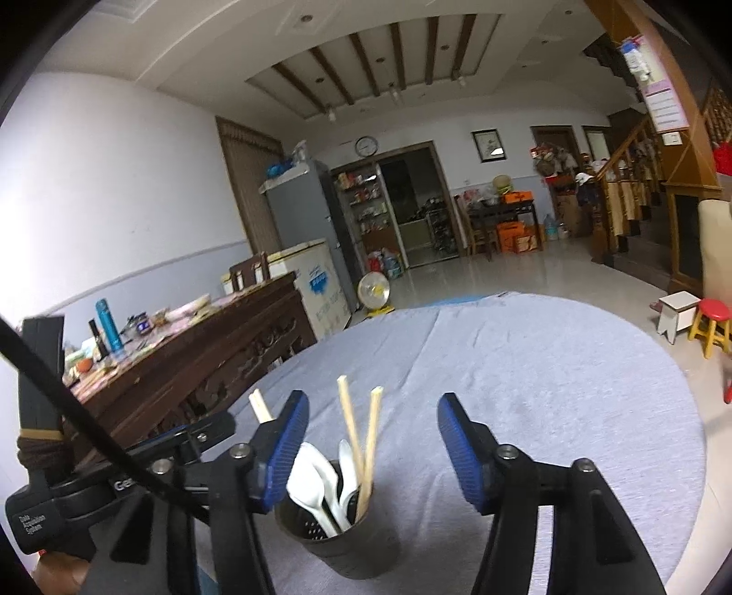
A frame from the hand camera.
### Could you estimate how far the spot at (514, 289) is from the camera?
approximately 241.9 cm

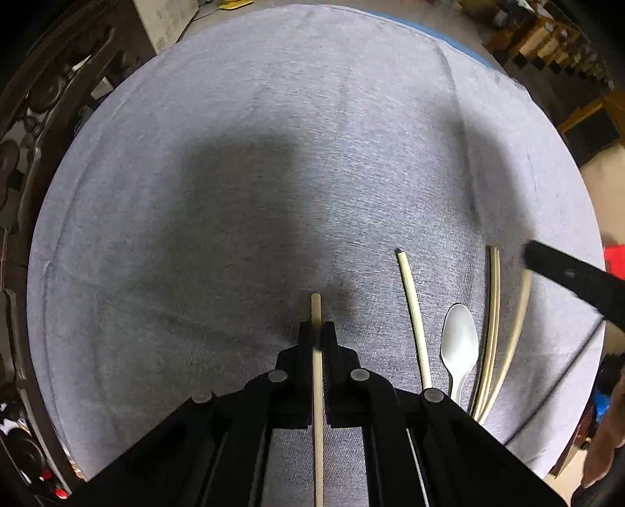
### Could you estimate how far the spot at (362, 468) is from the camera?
approximately 11.6 cm

